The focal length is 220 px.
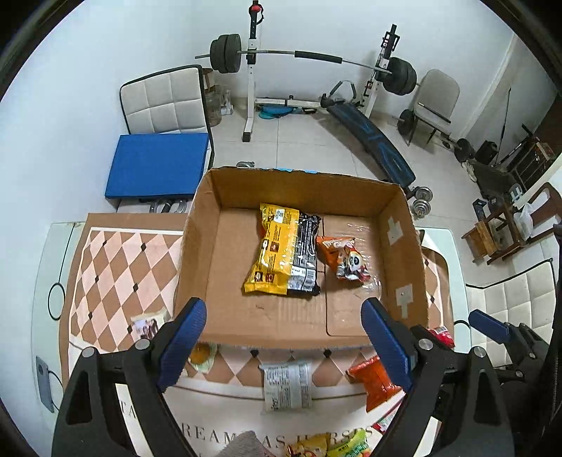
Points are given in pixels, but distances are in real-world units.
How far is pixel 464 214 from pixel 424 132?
1.070 m

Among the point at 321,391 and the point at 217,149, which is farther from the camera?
the point at 217,149

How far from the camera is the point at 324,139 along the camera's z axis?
1.624m

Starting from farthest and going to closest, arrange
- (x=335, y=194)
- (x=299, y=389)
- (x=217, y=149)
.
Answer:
(x=217, y=149), (x=335, y=194), (x=299, y=389)

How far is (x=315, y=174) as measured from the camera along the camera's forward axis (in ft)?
1.063

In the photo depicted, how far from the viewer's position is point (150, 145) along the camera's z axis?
71.0 cm

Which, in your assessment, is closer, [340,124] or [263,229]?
[263,229]

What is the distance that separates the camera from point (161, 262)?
362mm

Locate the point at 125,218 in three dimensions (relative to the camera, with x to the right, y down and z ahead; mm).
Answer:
(-355, -45, 394)

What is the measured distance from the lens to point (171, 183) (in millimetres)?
715

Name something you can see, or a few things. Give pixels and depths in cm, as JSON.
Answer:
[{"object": "orange packet", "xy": [372, 381], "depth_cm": 26.2}, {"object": "checked brown cloth", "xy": [116, 267], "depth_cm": 34.6}, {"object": "silver packet", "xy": [286, 385], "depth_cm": 28.2}, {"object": "orange panda snack bag", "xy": [346, 258], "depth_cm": 33.3}, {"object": "yellow-and-black snack bag", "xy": [281, 258], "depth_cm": 33.6}, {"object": "blue cushion", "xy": [158, 163], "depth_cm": 71.2}]

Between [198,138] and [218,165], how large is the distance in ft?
2.164

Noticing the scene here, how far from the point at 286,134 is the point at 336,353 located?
1.665 m

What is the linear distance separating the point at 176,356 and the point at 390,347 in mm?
88

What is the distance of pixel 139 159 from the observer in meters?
0.691

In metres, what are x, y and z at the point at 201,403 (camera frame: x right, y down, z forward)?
(-0.134, 0.274, 0.262)

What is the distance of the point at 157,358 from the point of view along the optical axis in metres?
0.061

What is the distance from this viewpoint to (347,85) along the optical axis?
149.4 cm
